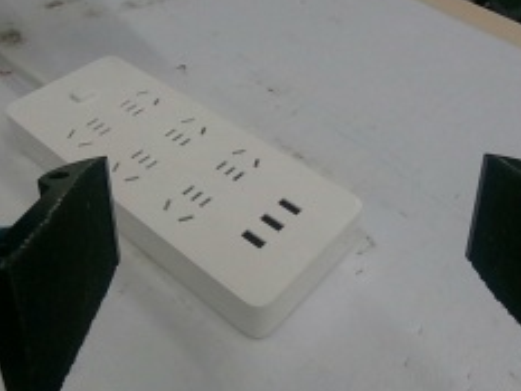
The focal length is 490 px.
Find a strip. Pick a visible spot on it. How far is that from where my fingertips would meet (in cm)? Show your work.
Where the fingertips would meet: pixel (292, 240), depth ~ 11.2 cm
Strip: pixel (188, 202), depth ~ 24.9 cm
Ahead = object depth - fingertip depth = 24.9 - 11.2 = 13.7 cm
Right of the fingertips ~ -4.2 cm
Down from the fingertips ~ -1.1 cm
Distance = sqrt(ahead**2 + right**2 + down**2) = sqrt(13.7**2 + (-4.2)**2 + (-1.1)**2) = 14.4 cm
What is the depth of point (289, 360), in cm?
22.5
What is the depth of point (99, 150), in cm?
27.4
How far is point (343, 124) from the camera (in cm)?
33.9
